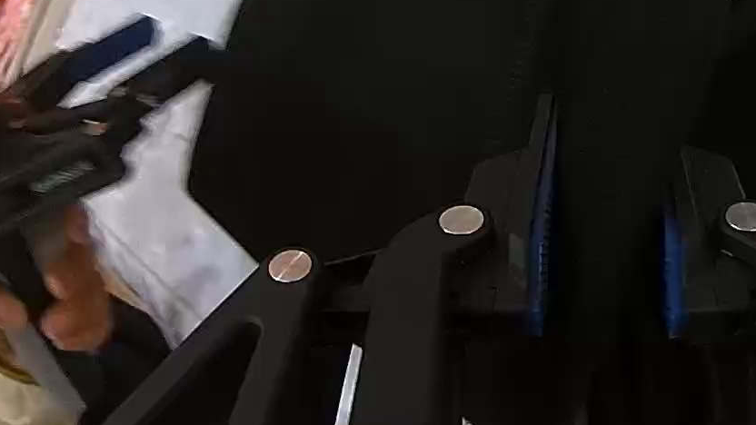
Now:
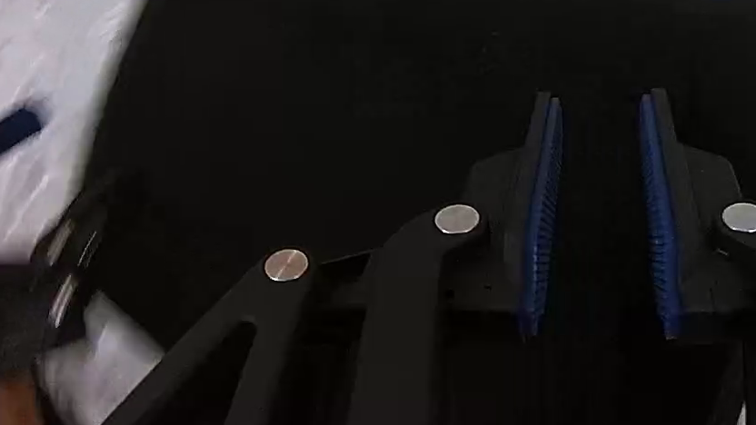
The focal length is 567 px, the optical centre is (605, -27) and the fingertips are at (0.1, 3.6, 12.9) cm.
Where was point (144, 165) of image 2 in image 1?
[249, 111]
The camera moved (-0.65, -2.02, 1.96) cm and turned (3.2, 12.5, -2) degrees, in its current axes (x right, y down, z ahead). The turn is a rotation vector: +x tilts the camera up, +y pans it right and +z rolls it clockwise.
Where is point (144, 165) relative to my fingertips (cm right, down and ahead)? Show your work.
Same point in image 1: (249, 111)
Lens distortion: too large to triangulate
Depth by eye ≈ 18.3 cm
Right of the camera ≈ -21.2 cm
Down from the camera ≈ 8.9 cm
From the fingertips = (right, down, depth) - fingertips = (-21.2, 8.9, 18.3) - (0.1, 3.6, 12.9) = (-21.3, 5.3, 5.4) cm
Between the fingers? no
